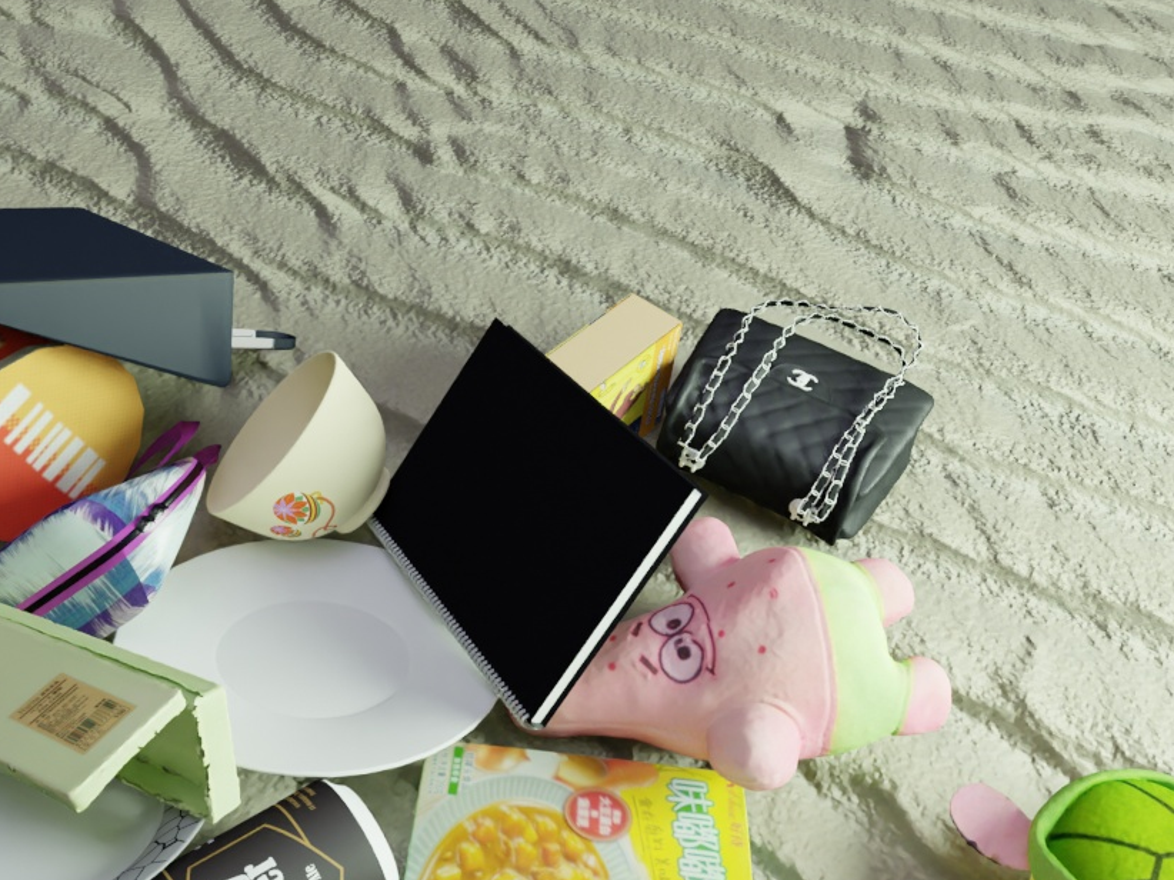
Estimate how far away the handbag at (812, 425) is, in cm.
82.1
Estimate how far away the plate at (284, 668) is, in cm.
70.9
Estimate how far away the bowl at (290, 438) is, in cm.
78.1
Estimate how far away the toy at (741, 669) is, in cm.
70.5
